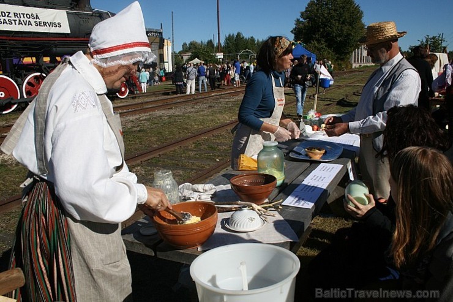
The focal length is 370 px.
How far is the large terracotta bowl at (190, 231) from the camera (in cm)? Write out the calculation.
Edges: (152, 218), (218, 218)
Physical span ~ 34.5 cm
Apparent span = 218 - 152 = 66 px
Depth = focal length * physical span / apparent span = 370 * 34.5 / 66 = 193.4 cm
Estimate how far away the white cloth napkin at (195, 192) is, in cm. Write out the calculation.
Edges: (178, 190), (216, 190)
Physical span ~ 29.3 cm
Apparent span = 216 - 178 = 38 px
Depth = focal length * physical span / apparent span = 370 * 29.3 / 38 = 285.3 cm
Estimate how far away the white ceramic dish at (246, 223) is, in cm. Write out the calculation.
Edges: (223, 222), (264, 222)
Physical span ~ 23.5 cm
Apparent span = 264 - 223 = 41 px
Depth = focal length * physical span / apparent span = 370 * 23.5 / 41 = 212.1 cm
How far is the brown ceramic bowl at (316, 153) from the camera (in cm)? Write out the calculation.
Edges: (305, 150), (325, 151)
Physical span ~ 20.4 cm
Apparent span = sqrt((325 - 305)**2 + (151 - 150)**2) = 20 px
Depth = focal length * physical span / apparent span = 370 * 20.4 / 20 = 377.4 cm
